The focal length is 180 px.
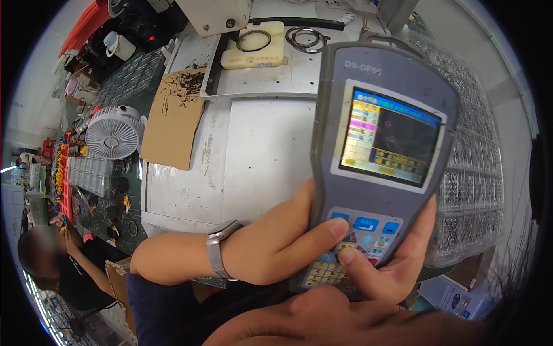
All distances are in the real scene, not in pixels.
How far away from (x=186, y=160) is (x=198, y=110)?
7.3cm

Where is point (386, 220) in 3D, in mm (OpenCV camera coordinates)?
(84, 30, 109)

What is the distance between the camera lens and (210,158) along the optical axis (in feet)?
0.749

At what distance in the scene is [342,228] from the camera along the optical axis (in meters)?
0.114

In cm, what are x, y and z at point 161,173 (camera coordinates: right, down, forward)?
(-17.1, -1.0, 23.5)

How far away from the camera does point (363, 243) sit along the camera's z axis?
121 mm

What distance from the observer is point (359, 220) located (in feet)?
0.378

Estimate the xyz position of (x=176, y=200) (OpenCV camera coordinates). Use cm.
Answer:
(-13.8, 3.0, 23.0)

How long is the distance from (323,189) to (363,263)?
0.068m

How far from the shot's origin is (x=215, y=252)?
14.1 cm

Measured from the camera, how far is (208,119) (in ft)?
0.758

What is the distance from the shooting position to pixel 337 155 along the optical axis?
0.332 feet

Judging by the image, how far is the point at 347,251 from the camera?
12.3cm

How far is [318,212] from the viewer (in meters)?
0.121
